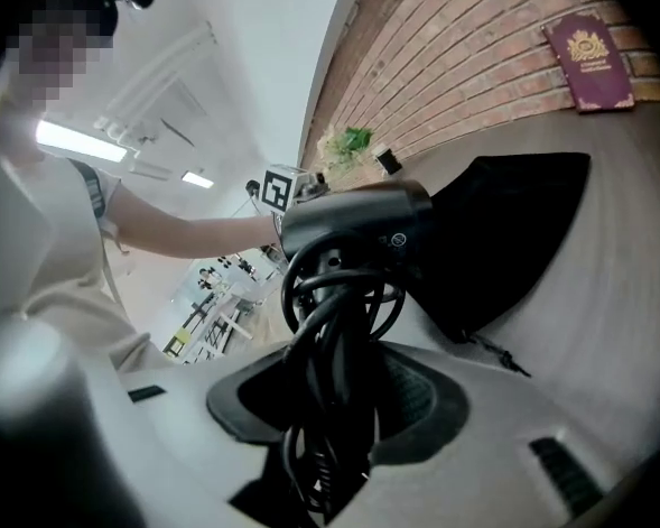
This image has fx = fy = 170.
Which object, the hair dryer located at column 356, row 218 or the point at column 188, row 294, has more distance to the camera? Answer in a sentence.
When the hair dryer located at column 356, row 218 and the point at column 188, row 294 are compared by camera distance, the farther is the point at column 188, row 294.
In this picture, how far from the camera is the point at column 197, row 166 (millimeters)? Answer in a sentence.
Measured from the camera, the point at column 197, row 166 is 2870 millimeters away.
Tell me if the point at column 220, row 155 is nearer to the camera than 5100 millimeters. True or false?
True
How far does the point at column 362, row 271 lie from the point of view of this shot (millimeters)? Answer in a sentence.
The estimated depth of the point at column 362, row 271 from the camera is 97 millimeters.
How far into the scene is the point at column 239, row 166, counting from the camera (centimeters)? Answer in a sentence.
The camera is separated from the point at column 239, row 166 by 411.9 centimeters.
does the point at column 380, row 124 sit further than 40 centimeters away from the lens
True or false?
True
